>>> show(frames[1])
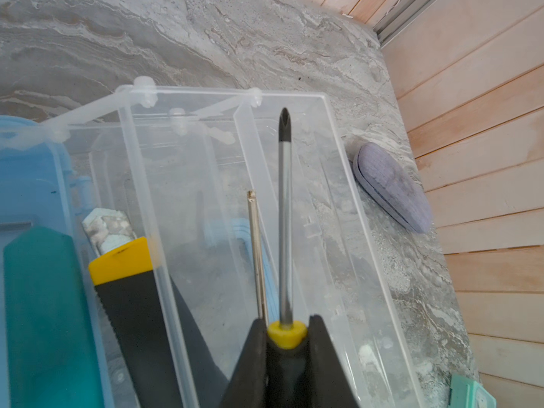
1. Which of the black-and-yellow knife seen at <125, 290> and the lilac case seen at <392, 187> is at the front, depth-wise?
the black-and-yellow knife
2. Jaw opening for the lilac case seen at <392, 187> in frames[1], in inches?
approx. 2.2 inches
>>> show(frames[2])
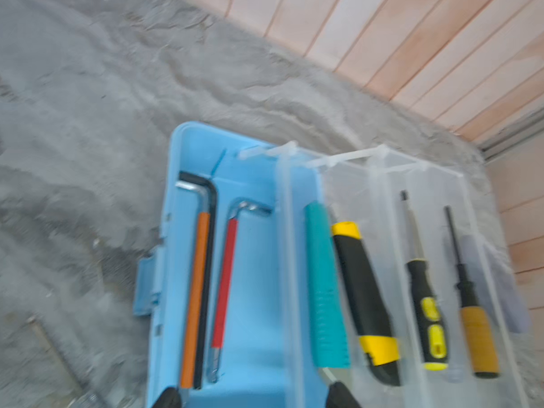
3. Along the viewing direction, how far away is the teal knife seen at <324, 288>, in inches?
approx. 10.2 inches
